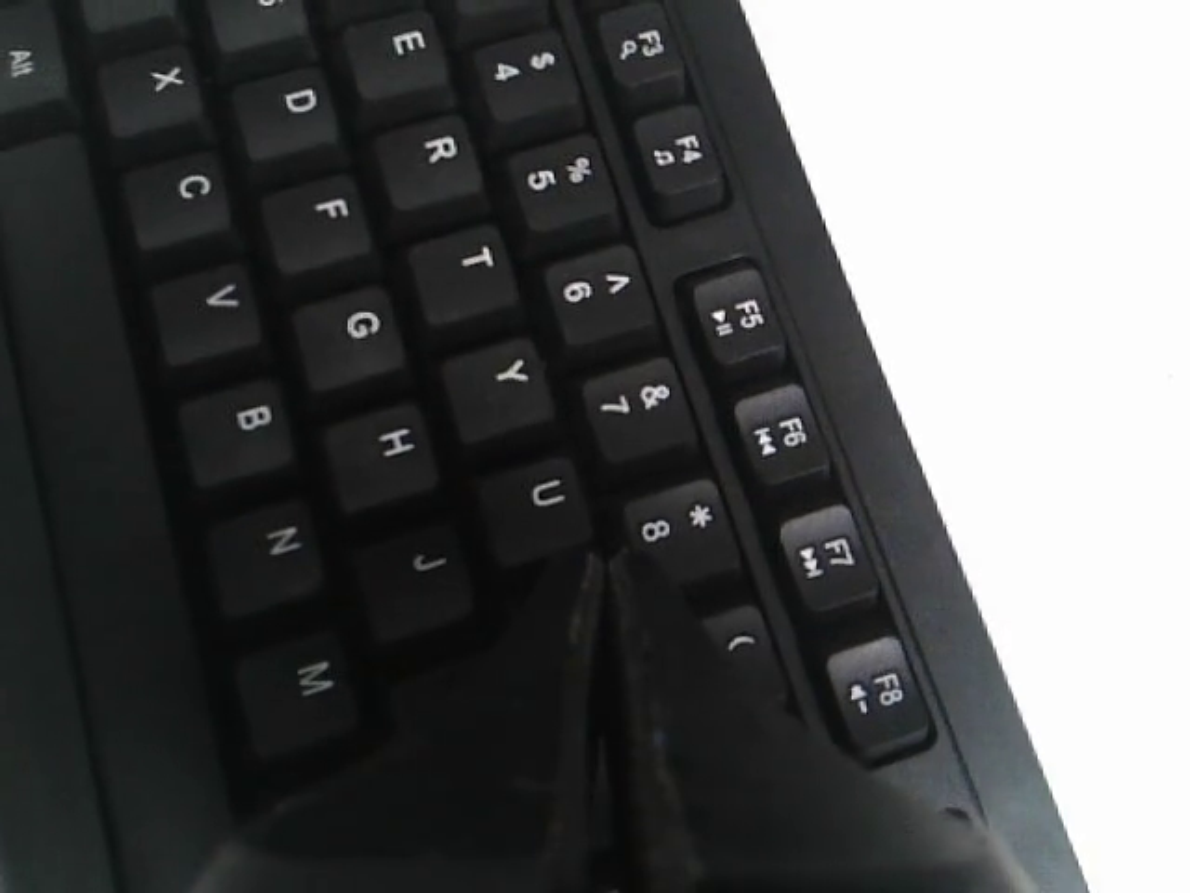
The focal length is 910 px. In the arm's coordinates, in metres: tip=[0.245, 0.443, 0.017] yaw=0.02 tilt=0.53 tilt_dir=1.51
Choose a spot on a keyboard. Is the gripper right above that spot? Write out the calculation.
Keyboard: at (402, 302)
Going straight down, the gripper lands at: (601, 661)
Gap right in the image ≈ -0.030 m
Gap up in the image ≈ 0.053 m
Image right, in the arm's axes = (cos(yaw), sin(yaw)) = (cos(0.02), sin(0.02)) = (1.000, 0.020)
Image up, in the arm's axes = (-sin(yaw), cos(yaw)) = (-0.020, 1.000)
Move = gap right × image right + gap up × image up = -0.030 × (1.000, 0.020) + 0.053 × (-0.020, 1.000) = (-0.031, 0.052) m
Goal = tip + move = (0.245, 0.443) + (-0.031, 0.052) = (0.214, 0.495) m
Length of the move = √((-0.031)² + 0.052²) = 0.061 m
Lined up (within 0.02 m)? 0.061 ≥ 0.02, so no
